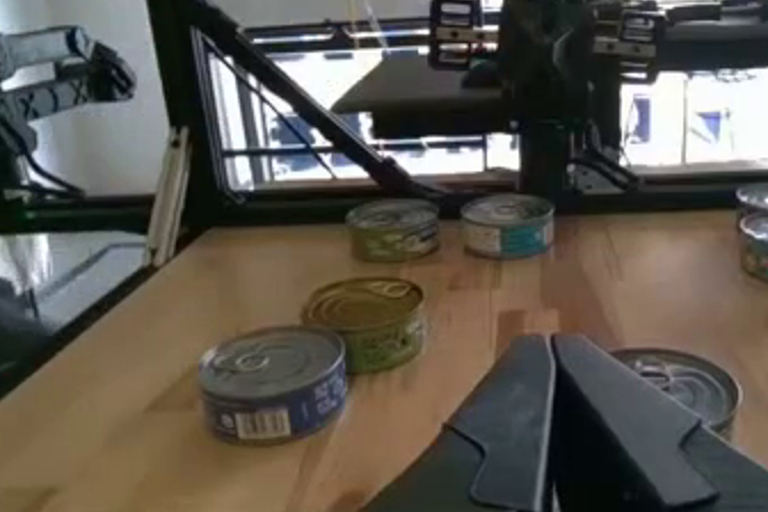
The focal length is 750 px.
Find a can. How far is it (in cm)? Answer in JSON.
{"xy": [273, 373], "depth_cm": 42.4}
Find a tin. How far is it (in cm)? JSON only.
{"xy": [506, 220], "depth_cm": 66.5}
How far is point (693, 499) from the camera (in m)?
0.061
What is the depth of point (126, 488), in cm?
38.1
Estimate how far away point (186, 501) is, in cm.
36.9
